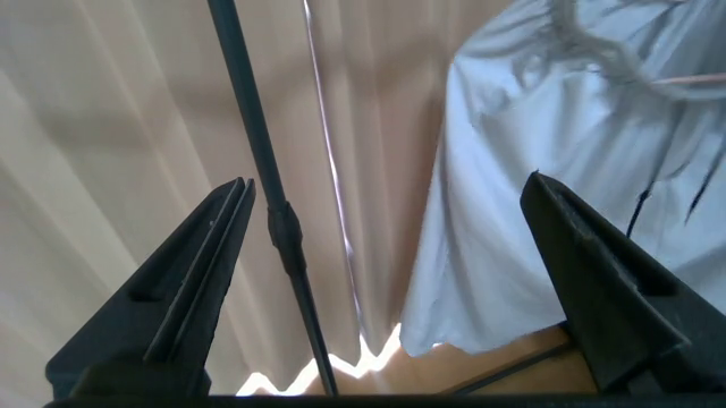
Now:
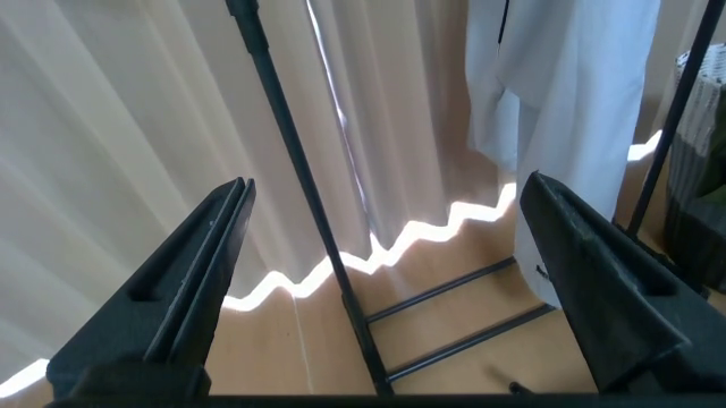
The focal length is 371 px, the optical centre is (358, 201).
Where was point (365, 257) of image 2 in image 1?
[354, 362]
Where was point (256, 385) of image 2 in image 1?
out of view
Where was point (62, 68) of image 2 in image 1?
[68, 218]
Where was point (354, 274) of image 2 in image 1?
[341, 377]
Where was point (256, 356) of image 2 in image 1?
out of view
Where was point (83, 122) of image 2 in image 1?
[80, 263]
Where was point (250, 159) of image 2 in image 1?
[251, 286]
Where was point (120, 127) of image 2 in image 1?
[121, 265]
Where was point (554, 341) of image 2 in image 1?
out of view
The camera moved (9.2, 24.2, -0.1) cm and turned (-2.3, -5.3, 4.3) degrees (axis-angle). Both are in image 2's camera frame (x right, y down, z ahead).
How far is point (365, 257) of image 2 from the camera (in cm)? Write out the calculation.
Match in image 1: (354, 362)
Lens distortion: small
With the camera's turn undone = (354, 362) rotated by (2.3, 5.3, -4.3) degrees = (400, 344)
Parallax in y = 344 - 257 = 87 px
Pixels from centre = 344 - 201 = 143 px
Depth = (focal length * move down - pixels from centre * move ahead) / parallax = (371 * 24.2 - 143 * (-0.1)) / 87 = (8978.2 - (-14.3)) / 87 = 8992.5 / 87 = 103.4 cm
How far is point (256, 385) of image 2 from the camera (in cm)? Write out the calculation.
Match in image 1: out of view, so can't triangulate
Depth ~ 86.5 cm
